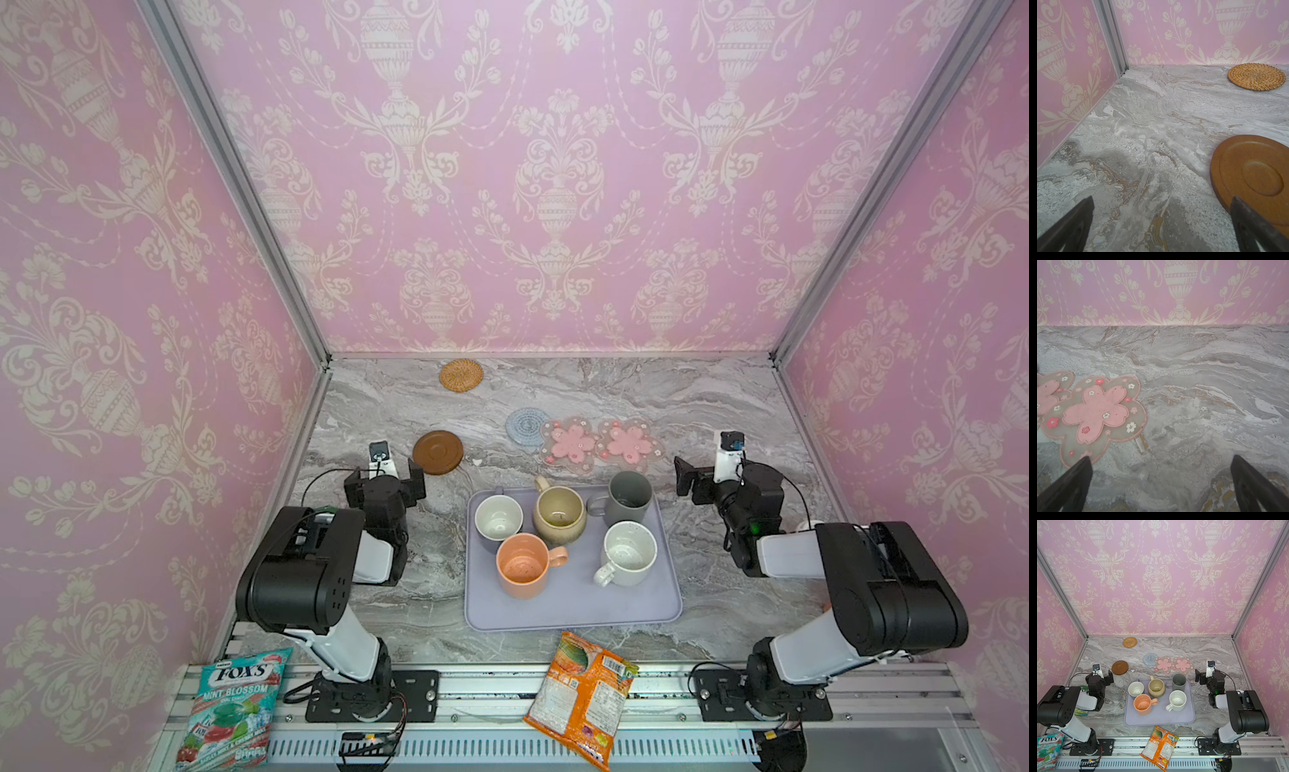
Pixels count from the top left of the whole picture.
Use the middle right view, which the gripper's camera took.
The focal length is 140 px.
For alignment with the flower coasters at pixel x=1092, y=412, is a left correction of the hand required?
yes
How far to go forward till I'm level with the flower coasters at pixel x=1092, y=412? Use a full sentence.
The forward offset of the flower coasters at pixel x=1092, y=412 from the gripper's fingertips along the gripper's axis is 11.7 cm.
